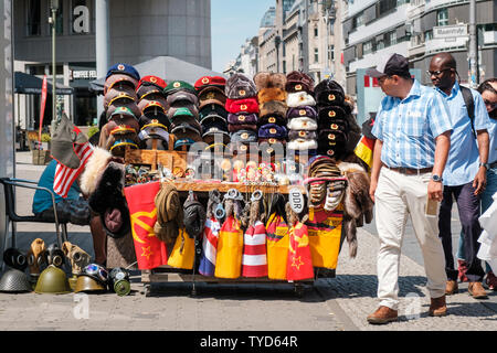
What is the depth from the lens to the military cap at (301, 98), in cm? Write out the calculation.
Edges: (286, 102), (314, 100)
Physical size across the view ≈ 28.0 cm
Size in pixels = √((314 − 286)² + (102 − 100)²) = 28 px
Focal length ≈ 820 px
Distance = focal length × physical size ÷ size in pixels = 820 × 28.0 ÷ 28 = 820.0 cm
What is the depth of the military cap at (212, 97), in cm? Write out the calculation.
Edges: (198, 96), (226, 96)
Physical size across the view ≈ 28.4 cm
Size in pixels = 226 − 198 = 28 px
Distance = focal length × physical size ÷ size in pixels = 820 × 28.4 ÷ 28 = 831.7 cm
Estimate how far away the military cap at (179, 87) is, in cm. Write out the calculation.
Edges: (163, 90), (195, 89)
Physical size across the view ≈ 33.0 cm
Size in pixels = √((195 − 163)² + (90 − 89)²) = 32 px
Distance = focal length × physical size ÷ size in pixels = 820 × 33.0 ÷ 32 = 845.6 cm
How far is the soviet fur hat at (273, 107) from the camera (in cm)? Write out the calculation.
Edges: (259, 108), (286, 109)
Physical size across the view ≈ 26.7 cm
Size in pixels = √((286 − 259)² + (109 − 108)²) = 27 px
Distance = focal length × physical size ÷ size in pixels = 820 × 26.7 ÷ 27 = 810.9 cm
